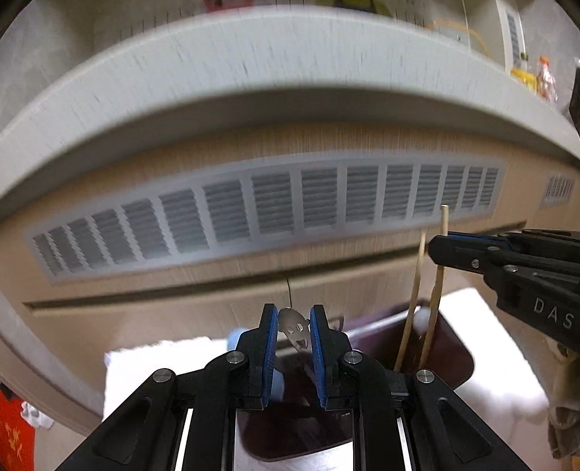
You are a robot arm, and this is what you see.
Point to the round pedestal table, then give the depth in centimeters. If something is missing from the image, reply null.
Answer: null
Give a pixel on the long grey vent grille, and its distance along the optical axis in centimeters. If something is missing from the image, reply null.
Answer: (276,210), 19.2 centimetres
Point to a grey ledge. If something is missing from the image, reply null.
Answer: (252,62)
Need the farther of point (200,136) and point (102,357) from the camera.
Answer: point (102,357)
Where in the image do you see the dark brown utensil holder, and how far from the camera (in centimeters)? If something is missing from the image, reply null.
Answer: (443,350), 16.2 centimetres
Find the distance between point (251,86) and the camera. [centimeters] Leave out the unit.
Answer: 12.0
